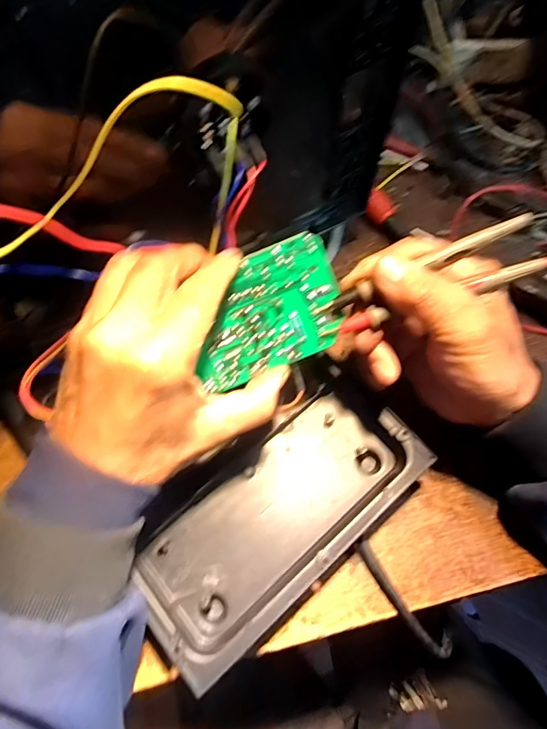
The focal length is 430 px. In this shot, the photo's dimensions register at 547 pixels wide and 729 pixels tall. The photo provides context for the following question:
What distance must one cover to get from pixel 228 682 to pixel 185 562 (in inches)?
15.77

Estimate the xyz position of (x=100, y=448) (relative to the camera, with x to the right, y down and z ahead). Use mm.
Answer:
(-83, 40, 206)

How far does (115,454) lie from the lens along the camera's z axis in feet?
0.679

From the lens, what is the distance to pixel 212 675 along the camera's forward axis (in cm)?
23.2

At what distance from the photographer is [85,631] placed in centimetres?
19.6

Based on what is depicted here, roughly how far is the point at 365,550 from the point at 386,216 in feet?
0.897

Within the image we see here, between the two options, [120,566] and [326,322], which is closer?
[120,566]

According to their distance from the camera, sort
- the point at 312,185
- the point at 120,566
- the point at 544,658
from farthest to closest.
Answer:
the point at 544,658 → the point at 312,185 → the point at 120,566

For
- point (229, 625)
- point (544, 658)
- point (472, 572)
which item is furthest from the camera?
point (544, 658)

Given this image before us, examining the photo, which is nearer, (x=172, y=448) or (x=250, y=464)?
(x=172, y=448)

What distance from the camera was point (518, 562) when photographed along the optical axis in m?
0.287

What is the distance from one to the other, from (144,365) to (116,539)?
0.301 feet

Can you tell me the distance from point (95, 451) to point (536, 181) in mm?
442

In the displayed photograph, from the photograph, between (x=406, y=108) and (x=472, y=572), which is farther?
(x=406, y=108)

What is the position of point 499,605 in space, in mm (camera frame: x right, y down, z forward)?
(506, 541, 962)

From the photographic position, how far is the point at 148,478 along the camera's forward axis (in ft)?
0.722

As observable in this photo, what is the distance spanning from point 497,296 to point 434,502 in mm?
148

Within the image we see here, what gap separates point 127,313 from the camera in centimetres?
20.9

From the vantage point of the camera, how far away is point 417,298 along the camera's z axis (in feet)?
0.752

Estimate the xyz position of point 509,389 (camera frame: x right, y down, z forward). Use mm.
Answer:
(129, 14, 236)

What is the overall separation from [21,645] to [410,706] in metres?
0.457

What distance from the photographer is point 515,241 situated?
0.388m

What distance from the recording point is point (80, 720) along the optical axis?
0.649 feet
